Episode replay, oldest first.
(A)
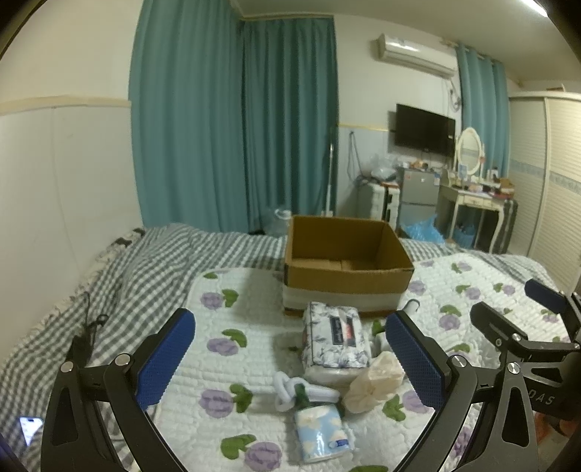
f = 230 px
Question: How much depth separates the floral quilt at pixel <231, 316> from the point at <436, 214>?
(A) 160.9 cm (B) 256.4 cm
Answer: (A)

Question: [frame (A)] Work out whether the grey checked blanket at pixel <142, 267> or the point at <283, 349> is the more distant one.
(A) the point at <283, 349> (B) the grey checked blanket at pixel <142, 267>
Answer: (B)

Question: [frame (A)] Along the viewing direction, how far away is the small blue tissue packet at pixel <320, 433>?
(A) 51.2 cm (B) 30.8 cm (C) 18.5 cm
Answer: (C)

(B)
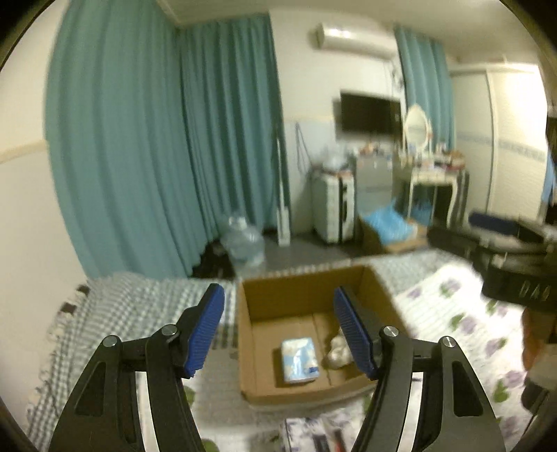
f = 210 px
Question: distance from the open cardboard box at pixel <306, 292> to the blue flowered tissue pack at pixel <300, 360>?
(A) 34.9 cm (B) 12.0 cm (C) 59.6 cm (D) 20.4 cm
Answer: (B)

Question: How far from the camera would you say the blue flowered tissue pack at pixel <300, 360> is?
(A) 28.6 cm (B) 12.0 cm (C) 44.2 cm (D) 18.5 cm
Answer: (A)

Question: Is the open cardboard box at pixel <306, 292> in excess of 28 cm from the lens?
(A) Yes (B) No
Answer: (A)

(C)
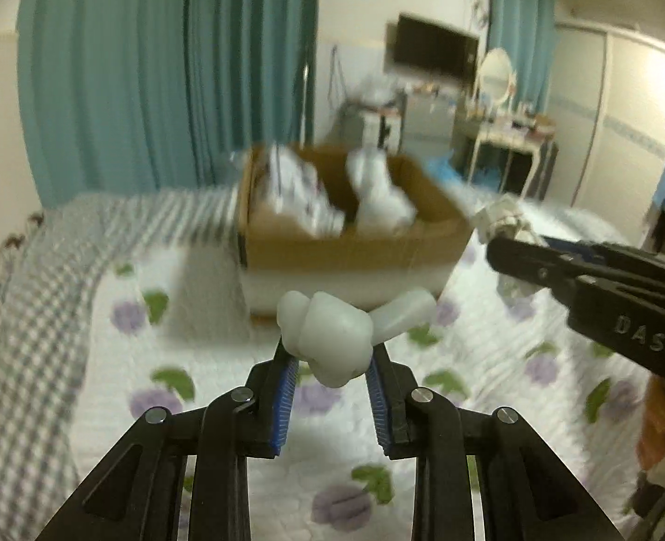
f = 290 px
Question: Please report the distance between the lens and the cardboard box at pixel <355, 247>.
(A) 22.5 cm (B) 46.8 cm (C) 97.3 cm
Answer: (A)

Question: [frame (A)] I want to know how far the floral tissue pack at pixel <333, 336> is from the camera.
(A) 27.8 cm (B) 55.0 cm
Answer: (A)

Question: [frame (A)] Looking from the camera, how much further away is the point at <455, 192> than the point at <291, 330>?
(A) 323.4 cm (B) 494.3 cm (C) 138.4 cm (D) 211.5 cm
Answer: (C)

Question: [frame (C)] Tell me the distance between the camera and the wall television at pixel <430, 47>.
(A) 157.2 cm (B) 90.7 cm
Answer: (A)

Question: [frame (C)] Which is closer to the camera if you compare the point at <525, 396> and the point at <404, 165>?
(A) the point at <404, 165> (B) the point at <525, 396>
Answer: (B)

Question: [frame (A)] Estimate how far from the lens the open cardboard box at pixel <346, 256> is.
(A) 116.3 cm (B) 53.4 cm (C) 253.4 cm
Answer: (B)

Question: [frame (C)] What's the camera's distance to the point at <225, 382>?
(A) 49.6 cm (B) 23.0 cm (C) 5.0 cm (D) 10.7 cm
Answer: (B)

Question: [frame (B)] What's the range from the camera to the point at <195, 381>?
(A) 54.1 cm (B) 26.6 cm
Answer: (B)

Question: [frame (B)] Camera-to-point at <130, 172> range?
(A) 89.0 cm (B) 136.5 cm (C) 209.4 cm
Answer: (A)

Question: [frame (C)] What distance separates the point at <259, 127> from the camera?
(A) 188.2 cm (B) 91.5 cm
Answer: (A)

